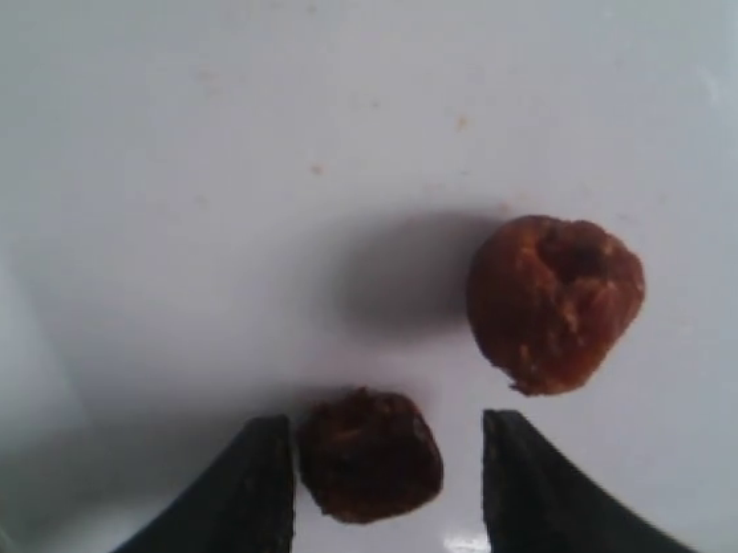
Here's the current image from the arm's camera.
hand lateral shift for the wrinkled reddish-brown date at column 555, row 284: 25 millimetres right
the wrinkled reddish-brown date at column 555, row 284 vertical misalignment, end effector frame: 39 millimetres up
